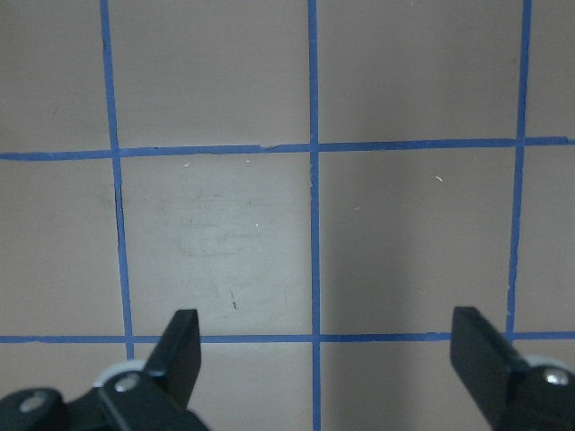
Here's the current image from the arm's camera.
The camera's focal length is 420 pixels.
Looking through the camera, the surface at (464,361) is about 5 inches away.
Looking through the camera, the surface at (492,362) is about 4 inches away.
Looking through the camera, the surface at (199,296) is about 20 inches away.
